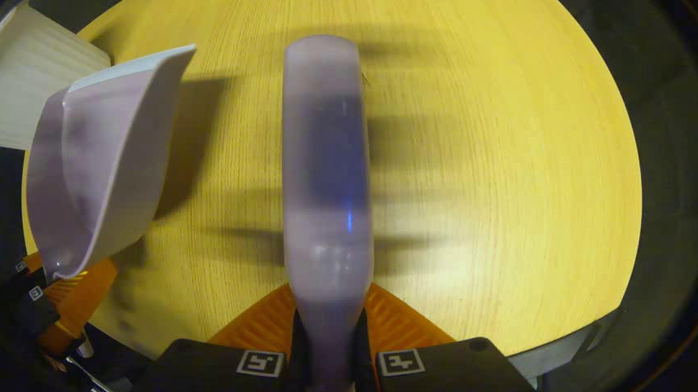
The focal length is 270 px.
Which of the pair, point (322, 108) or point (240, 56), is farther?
point (240, 56)

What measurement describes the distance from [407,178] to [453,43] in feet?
0.456

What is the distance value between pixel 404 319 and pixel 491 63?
218 mm

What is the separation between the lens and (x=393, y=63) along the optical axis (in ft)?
0.568

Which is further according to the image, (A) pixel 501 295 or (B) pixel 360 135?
(A) pixel 501 295

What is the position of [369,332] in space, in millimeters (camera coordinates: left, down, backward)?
(-10, 63, -93)

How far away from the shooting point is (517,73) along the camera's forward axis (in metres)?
0.165

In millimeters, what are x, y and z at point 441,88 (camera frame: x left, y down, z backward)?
(-71, -89, -171)

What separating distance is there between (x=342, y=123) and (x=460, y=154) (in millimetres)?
109

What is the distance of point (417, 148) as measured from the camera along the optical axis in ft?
0.559

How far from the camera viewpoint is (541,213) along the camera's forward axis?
0.163 metres

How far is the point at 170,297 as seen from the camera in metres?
0.175

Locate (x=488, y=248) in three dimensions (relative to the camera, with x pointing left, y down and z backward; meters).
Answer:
(-0.102, 0.044, -0.166)

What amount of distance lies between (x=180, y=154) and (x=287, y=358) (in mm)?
188

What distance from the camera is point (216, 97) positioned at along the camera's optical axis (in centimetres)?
17.8

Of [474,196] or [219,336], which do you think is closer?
[219,336]

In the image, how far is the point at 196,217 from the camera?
0.175 m

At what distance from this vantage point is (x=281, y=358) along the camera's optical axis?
0.067m

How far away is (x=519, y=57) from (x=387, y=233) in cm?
21.1

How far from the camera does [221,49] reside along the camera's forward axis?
18.2cm

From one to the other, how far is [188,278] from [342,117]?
0.187 m
